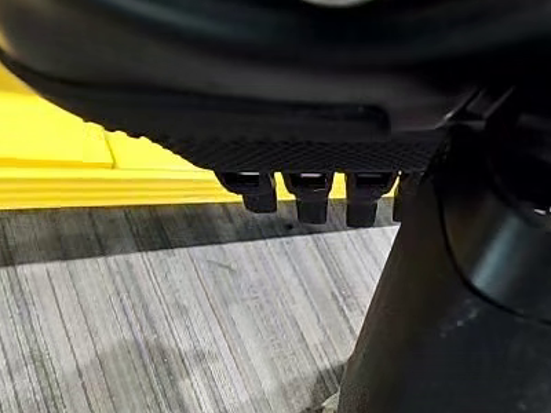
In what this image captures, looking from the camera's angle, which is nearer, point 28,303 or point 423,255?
point 423,255

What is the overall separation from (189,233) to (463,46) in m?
0.604

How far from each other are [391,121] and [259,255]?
601 millimetres

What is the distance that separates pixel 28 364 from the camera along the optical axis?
461mm

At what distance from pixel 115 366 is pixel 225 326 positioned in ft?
0.440

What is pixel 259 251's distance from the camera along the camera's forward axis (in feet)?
2.172

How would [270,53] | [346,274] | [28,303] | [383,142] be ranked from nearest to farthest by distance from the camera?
1. [270,53]
2. [383,142]
3. [28,303]
4. [346,274]

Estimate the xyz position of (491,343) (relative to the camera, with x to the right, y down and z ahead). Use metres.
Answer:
(0.034, 0.022, 0.061)

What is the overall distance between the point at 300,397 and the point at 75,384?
0.259 metres

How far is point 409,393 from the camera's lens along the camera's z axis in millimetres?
71

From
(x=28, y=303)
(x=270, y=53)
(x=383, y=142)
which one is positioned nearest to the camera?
(x=270, y=53)

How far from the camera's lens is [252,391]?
0.519m

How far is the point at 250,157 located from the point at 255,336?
0.515m

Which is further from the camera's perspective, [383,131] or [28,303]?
[28,303]

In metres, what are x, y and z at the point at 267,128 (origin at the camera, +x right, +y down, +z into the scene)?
(-0.001, -0.012, 0.068)

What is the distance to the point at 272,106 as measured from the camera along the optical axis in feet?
0.208

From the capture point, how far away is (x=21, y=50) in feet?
0.204

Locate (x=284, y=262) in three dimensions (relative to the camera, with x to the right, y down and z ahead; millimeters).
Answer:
(15, 89, 667)

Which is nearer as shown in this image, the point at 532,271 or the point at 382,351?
the point at 532,271

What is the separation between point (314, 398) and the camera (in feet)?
1.782

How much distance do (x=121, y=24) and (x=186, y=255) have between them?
1.876ft

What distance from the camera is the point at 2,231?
1.772ft

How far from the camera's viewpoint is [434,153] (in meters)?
0.072
